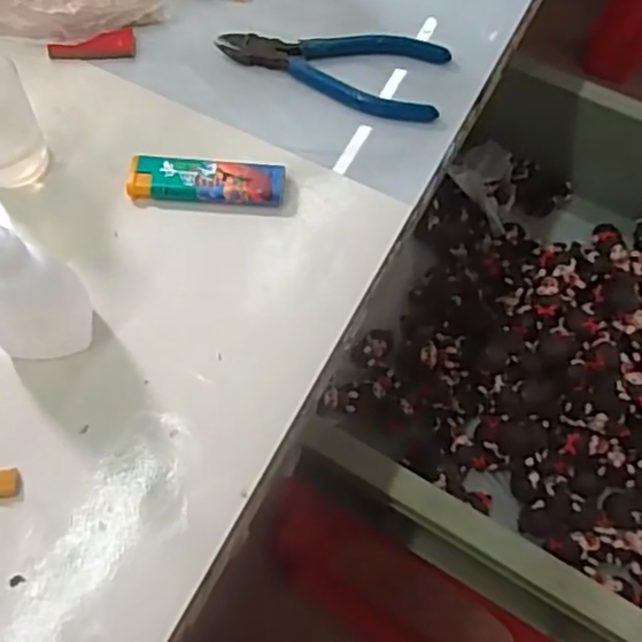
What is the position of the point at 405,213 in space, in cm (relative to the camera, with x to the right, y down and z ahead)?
(4.2, -5.5, 36.9)

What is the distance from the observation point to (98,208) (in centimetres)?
35.3

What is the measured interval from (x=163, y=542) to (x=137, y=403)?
0.059 meters

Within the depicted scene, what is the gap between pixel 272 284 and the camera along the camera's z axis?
1.128 feet

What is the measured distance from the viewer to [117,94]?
0.383 meters

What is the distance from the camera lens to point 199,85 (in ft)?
1.274

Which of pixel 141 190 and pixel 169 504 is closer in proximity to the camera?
pixel 169 504

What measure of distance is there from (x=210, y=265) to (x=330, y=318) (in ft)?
0.204

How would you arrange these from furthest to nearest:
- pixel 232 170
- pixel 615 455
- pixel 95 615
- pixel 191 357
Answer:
1. pixel 615 455
2. pixel 232 170
3. pixel 191 357
4. pixel 95 615

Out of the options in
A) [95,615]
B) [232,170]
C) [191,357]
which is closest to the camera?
[95,615]

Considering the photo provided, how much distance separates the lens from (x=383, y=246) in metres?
0.360

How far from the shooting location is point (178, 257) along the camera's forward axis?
34.3cm

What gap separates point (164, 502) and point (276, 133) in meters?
0.197

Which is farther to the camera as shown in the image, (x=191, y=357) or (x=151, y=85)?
(x=151, y=85)

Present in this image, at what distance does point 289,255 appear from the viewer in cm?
35.1

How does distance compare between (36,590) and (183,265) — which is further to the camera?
(183,265)

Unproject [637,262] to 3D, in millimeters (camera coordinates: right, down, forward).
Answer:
(274, -54, 668)

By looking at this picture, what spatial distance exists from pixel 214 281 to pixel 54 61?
0.572 ft

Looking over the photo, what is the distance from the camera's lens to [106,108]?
38.0 cm

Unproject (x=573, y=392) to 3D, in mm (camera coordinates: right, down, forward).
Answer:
(193, 52, 595)

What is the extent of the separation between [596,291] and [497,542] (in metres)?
0.254

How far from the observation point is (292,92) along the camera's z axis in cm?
39.2

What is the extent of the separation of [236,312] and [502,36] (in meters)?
0.237
